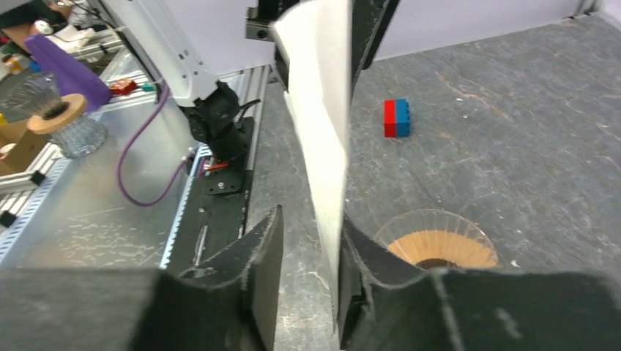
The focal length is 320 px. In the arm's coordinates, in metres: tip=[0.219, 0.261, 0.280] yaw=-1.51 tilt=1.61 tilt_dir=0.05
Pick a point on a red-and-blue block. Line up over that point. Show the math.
Red-and-blue block: pixel (395, 106)
Where the gripper would land: (358, 350)
Offset right in the image ≈ 0.105 m
Offset up in the image ≈ 0.366 m
Image right, in the arm's axes = (cos(yaw), sin(yaw)) = (cos(-1.51), sin(-1.51)) = (0.061, -0.998)
Image up, in the arm's axes = (-sin(yaw), cos(yaw)) = (0.998, 0.061)
Move = offset right × image right + offset up × image up = 0.105 × (0.061, -0.998) + 0.366 × (0.998, 0.061) = (0.372, -0.082) m
Goal = tip + move = (0.219, 0.261) + (0.372, -0.082) = (0.591, 0.179) m
Length of the move = √(0.372² + (-0.082)²) = 0.381 m
Lined up before moving (within 0.02 m)? 0.381 ≥ 0.02, so no
